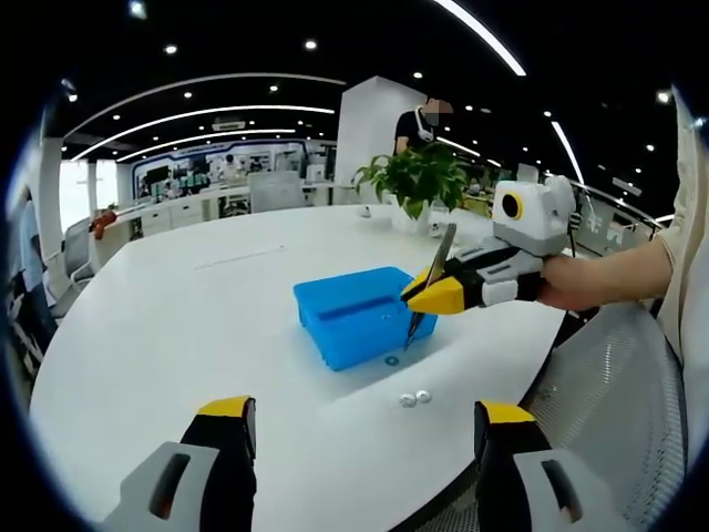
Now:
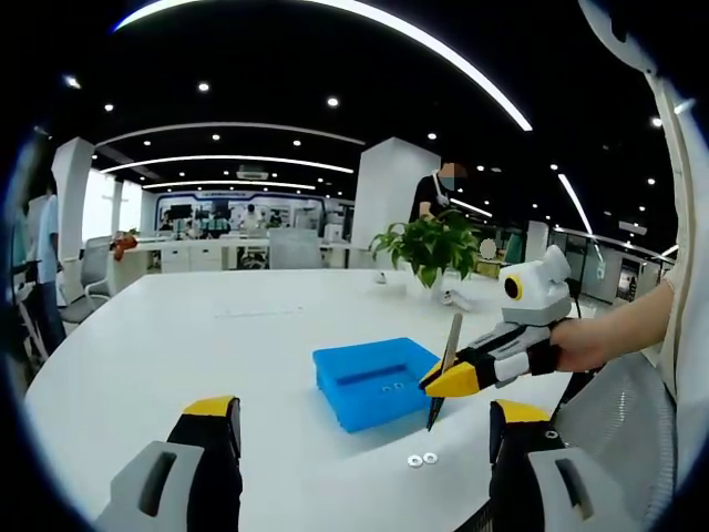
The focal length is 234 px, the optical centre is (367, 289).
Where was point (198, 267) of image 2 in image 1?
[180, 224]
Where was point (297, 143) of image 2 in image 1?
[274, 88]
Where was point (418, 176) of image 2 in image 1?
[400, 112]
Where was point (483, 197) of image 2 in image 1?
[471, 137]
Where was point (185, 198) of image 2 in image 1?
[161, 161]
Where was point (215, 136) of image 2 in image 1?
[187, 94]
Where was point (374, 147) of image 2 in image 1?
[356, 87]
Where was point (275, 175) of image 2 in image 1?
[252, 123]
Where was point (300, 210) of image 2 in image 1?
[281, 154]
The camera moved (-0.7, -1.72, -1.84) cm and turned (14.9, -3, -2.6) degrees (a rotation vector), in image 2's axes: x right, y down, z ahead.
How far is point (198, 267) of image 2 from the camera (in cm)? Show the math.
Match in image 1: (180, 224)
Lens distortion: too large to triangulate
Depth by eye: about 199.6 cm
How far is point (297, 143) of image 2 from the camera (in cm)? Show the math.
Match in image 1: (274, 88)
Lens distortion: too large to triangulate
Depth by eye: about 355.9 cm
